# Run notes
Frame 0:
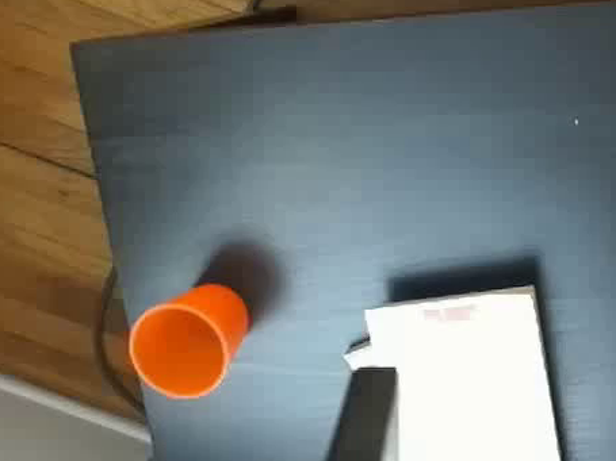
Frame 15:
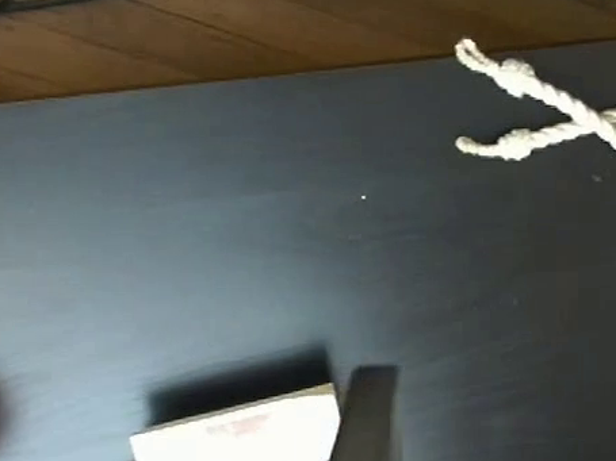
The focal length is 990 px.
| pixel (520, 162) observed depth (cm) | 68.7 |
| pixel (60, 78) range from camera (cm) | 113.4 |
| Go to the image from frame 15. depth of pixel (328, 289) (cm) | 69.9 |
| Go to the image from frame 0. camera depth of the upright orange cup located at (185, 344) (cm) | 84.4 |
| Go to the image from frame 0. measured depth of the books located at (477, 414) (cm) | 80.7 |
